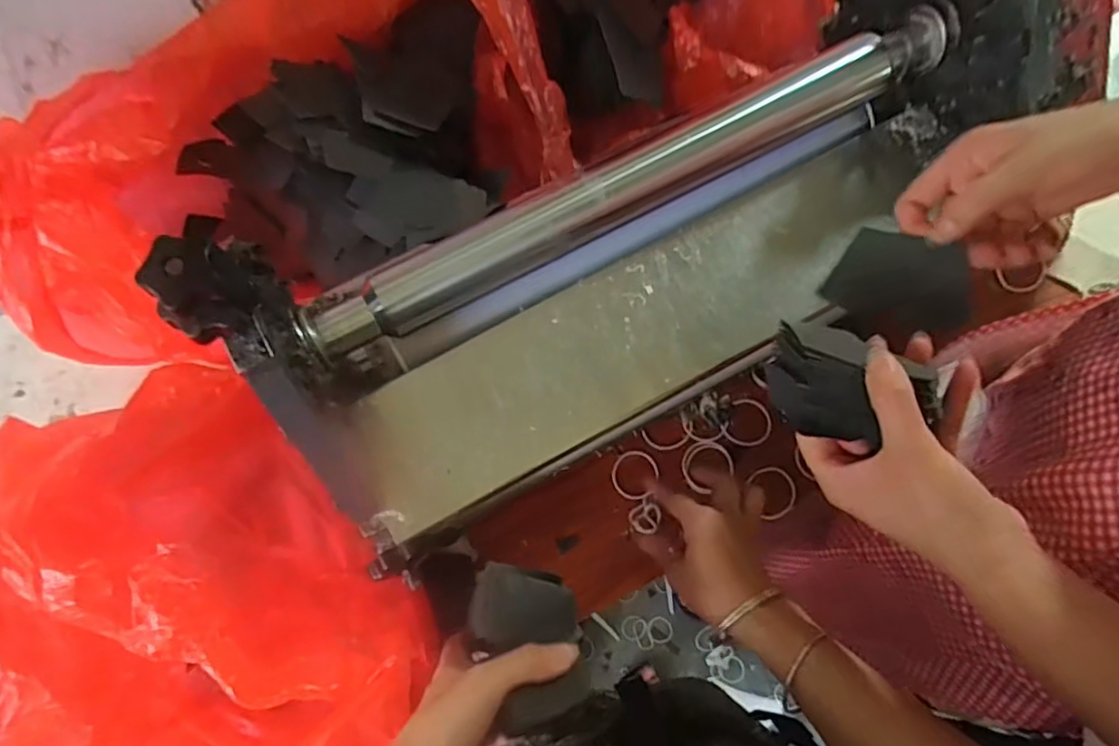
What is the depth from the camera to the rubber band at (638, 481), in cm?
58.2
